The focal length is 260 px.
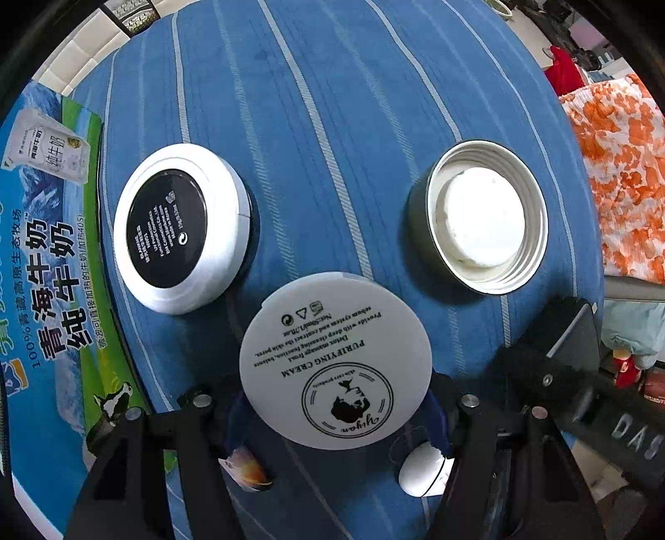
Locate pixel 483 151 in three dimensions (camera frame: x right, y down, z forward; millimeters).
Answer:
(62, -54, 81)

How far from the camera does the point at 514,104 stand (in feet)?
0.33

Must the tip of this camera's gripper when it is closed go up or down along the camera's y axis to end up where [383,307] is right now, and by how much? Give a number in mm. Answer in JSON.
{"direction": "up", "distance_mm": 27}

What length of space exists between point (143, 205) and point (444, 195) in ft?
0.41

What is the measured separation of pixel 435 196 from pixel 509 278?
0.05m

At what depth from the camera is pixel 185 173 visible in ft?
0.27

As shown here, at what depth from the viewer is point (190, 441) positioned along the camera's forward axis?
56 millimetres

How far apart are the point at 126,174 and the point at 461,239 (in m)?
0.18

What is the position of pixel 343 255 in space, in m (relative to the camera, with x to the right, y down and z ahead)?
(0.004, -0.012, 0.110)

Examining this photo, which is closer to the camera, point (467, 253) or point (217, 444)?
point (217, 444)

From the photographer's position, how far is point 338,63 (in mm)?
99

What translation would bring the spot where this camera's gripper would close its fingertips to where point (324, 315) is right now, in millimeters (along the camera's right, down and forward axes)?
(-3, -24, -48)

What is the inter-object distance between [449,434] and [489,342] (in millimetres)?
69

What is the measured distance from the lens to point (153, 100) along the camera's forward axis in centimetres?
9.8

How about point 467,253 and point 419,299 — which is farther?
point 419,299

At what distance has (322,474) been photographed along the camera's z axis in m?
0.12

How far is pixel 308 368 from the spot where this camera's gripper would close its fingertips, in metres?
0.05

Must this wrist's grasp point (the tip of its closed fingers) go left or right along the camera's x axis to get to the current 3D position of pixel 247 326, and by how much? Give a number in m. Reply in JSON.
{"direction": "left", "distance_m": 0.040}

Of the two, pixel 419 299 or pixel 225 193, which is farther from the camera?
pixel 419 299

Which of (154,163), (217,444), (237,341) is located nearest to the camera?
(217,444)

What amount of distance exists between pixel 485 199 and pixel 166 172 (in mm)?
132

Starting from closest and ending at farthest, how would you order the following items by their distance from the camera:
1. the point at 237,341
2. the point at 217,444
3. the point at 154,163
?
the point at 217,444, the point at 154,163, the point at 237,341

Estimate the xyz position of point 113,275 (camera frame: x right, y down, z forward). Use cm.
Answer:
(-13.0, -0.5, 10.9)

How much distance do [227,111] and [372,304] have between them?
118 mm

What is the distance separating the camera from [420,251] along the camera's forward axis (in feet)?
0.35

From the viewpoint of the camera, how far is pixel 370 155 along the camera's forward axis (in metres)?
0.10

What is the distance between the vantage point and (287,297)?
0.270ft
